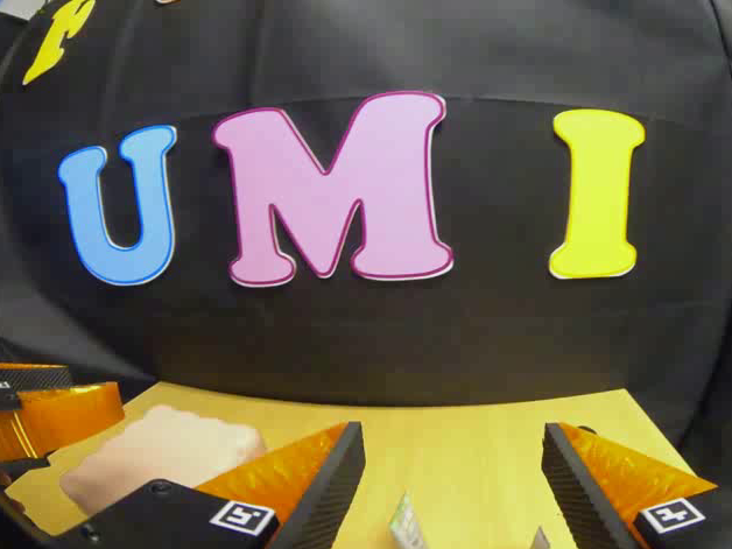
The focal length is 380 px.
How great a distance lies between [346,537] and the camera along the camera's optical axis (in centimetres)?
39.1

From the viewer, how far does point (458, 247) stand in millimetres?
546

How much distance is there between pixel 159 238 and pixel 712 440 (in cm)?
126.1

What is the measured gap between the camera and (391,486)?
19.37 inches

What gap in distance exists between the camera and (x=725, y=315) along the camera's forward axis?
1.622 feet

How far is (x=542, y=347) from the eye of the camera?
578 millimetres

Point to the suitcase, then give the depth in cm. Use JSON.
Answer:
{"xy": [162, 456], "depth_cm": 43.3}

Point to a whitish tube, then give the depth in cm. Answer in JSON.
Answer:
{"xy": [408, 529], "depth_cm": 27.8}

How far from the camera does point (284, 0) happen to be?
48.7cm

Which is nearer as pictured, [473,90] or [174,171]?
[473,90]

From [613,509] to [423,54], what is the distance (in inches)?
24.72

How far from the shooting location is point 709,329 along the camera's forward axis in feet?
1.667

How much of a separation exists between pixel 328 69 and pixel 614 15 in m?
0.542

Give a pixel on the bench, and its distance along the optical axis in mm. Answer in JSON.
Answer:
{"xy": [465, 462], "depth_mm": 520}

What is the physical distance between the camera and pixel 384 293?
587mm

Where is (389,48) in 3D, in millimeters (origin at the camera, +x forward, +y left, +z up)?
(493, -18, 402)

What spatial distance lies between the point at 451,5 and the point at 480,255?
0.489 metres

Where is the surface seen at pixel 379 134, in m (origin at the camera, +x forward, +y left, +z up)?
(0.515, -0.013, 0.231)

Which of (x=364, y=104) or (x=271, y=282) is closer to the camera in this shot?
(x=364, y=104)

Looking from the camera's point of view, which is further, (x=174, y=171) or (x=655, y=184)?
(x=174, y=171)
